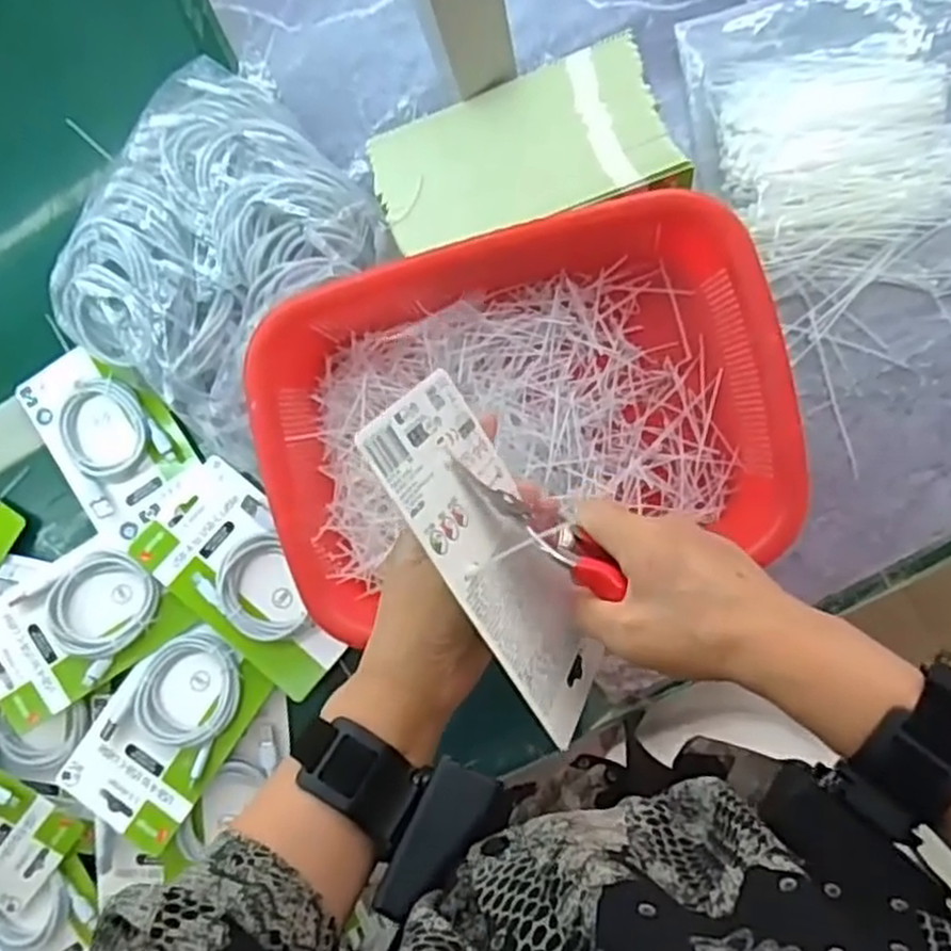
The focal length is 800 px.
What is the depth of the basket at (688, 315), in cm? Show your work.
Edge pixels: (258, 468), (789, 361)
Physical size ≈ 36.5 cm
Apparent size = √((789 - 258)² + (468 - 361)²) = 542 px
Distance = focal length · physical size / apparent size = 800 · 36.5 / 542 = 53.9 cm
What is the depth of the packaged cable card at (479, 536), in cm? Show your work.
Edge pixels: (395, 401), (587, 695)
Physical size ≈ 17.6 cm
Apparent size = √((587 - 395)² + (695 - 401)²) = 351 px
Distance = focal length · physical size / apparent size = 800 · 17.6 / 351 = 40.1 cm
